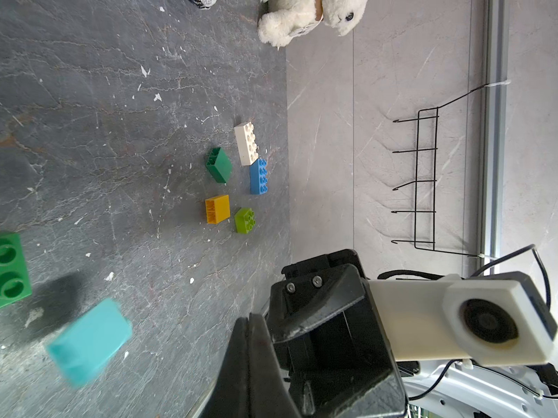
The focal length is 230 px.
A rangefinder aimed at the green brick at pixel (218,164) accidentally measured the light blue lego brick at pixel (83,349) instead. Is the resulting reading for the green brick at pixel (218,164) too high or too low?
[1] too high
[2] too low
2
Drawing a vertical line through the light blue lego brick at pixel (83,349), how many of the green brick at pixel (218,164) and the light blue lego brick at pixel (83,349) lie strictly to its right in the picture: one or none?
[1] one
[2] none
1
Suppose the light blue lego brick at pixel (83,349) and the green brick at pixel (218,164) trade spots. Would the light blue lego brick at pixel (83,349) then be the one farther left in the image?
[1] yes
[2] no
2
